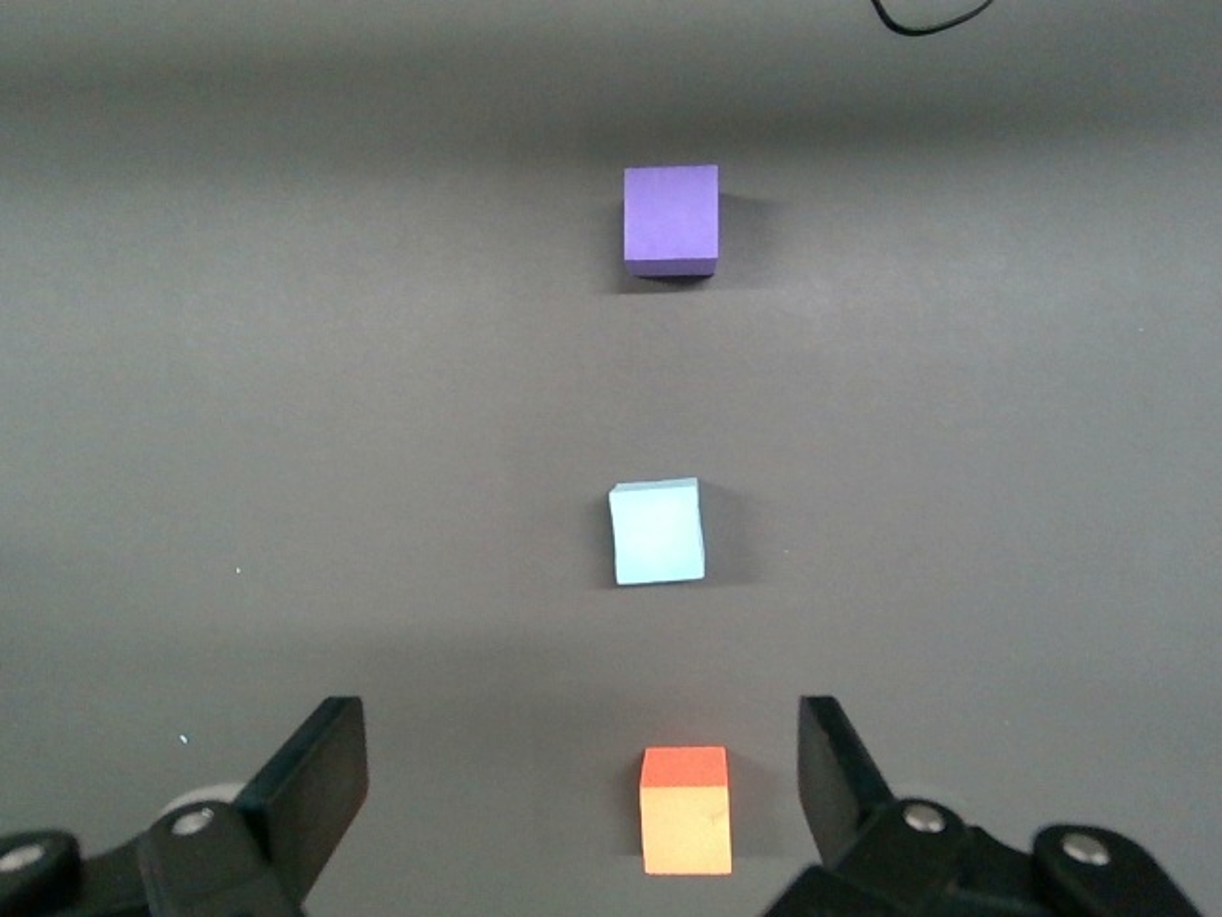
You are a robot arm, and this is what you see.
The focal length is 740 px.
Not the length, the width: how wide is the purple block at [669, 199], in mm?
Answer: About 60mm across.
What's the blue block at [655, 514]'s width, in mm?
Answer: It's about 60mm across.
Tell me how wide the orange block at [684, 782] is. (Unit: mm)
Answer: 59mm or so.
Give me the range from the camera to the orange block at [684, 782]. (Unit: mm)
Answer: Somewhere near 512mm.
